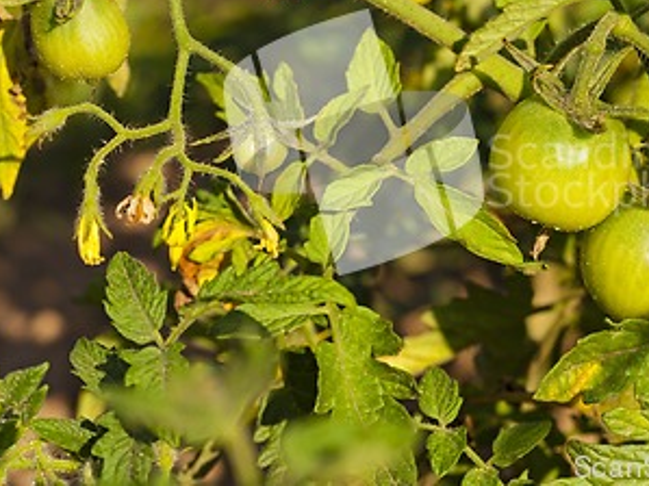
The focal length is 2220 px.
### Width of the green tomato at (558, 168) please. [meters]
0.046

### Using depth, how far is the green leaf at (624, 359) from the green tomato at (558, 168) in meters?
0.070

